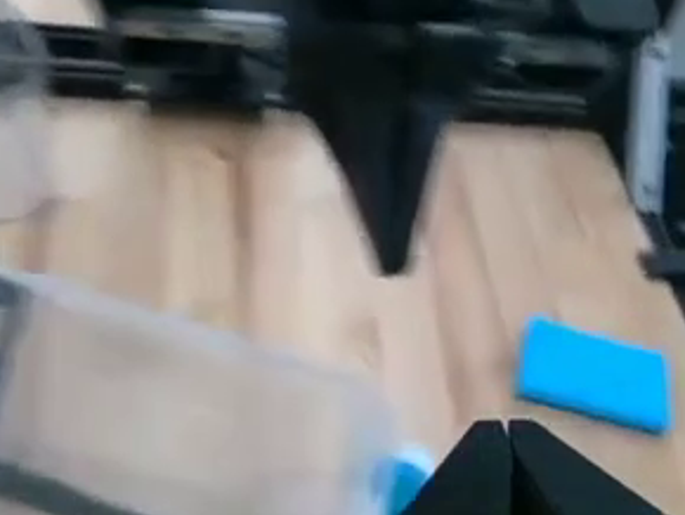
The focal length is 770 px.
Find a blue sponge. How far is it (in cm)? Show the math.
Position in the image: (594, 376)
Edges: (521, 355), (669, 394)
Size in the image = √((669 − 521)² + (394 − 355)²) = 153 px
Actual size ≈ 10.5 cm
Depth = focal length × actual size / size in the image = 770 × 10.5 / 153 = 52.8 cm
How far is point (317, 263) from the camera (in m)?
0.552
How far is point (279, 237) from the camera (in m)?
0.561
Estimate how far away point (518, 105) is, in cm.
70.4
